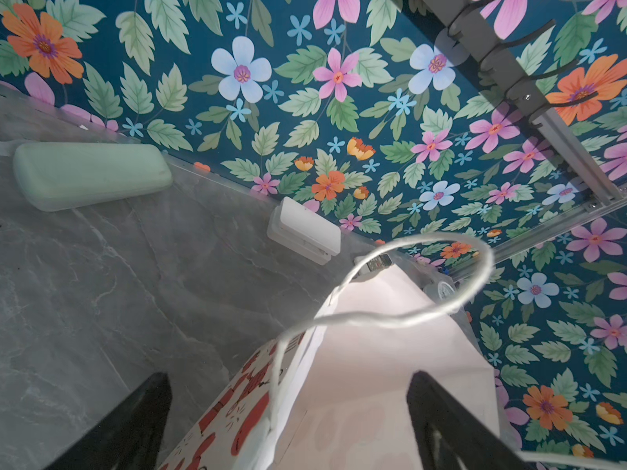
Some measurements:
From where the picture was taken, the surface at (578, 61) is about 17.2 inches away.
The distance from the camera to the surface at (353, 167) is 22.0 inches.
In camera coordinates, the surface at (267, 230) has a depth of 20.0 inches.
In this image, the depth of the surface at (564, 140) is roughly 20.2 inches.
